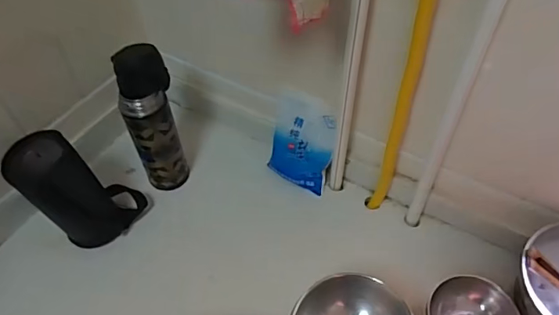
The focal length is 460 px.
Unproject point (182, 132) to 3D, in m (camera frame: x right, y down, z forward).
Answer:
(-0.176, -0.046, 0.856)

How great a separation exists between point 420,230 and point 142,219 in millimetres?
445

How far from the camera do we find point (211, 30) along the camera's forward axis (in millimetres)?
893

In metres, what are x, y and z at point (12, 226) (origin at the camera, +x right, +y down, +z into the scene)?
(-0.393, 0.103, 0.702)

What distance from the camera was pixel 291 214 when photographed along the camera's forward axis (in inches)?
30.02

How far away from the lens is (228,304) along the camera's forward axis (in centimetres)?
72.4

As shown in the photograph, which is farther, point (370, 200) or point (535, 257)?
point (370, 200)

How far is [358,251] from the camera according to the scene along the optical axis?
2.409 ft

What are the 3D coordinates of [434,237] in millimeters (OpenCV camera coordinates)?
(247, 127, 703)

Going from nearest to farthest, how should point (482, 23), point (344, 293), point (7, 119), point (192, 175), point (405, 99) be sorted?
1. point (482, 23)
2. point (344, 293)
3. point (405, 99)
4. point (7, 119)
5. point (192, 175)

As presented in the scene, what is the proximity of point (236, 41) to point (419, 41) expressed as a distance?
476mm

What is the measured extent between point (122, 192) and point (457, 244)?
21.05 inches

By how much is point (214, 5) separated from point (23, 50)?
0.329 m

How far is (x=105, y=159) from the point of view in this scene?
0.806 m

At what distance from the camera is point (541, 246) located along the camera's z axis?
581mm

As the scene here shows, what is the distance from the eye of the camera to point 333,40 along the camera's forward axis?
605 mm

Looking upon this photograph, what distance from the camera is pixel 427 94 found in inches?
22.70

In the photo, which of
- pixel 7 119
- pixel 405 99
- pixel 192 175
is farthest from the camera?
pixel 192 175

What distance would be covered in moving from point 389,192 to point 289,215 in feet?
0.561

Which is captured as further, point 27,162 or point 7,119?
point 7,119

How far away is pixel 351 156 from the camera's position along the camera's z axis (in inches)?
29.35

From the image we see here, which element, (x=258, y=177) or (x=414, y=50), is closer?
(x=414, y=50)

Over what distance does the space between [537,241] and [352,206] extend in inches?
11.04
